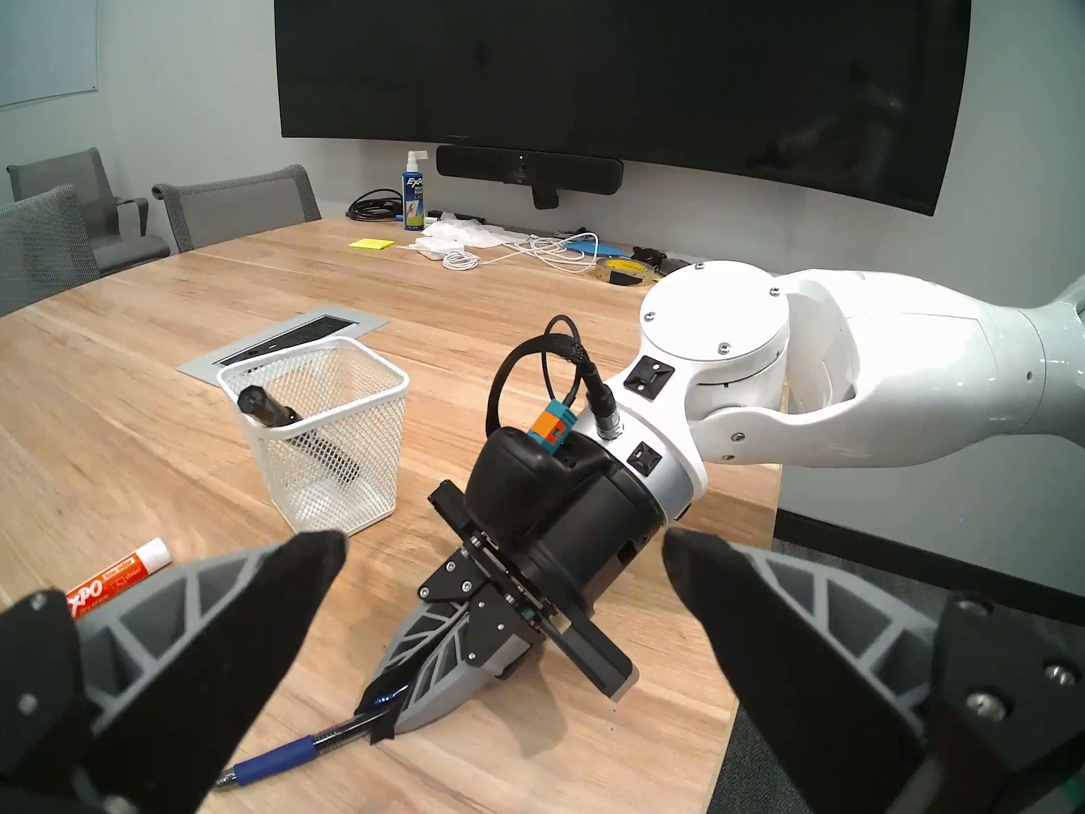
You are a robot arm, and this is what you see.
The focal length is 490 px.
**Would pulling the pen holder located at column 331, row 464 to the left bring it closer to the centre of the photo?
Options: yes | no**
no

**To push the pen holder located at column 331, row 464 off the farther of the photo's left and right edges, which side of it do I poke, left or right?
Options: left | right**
left

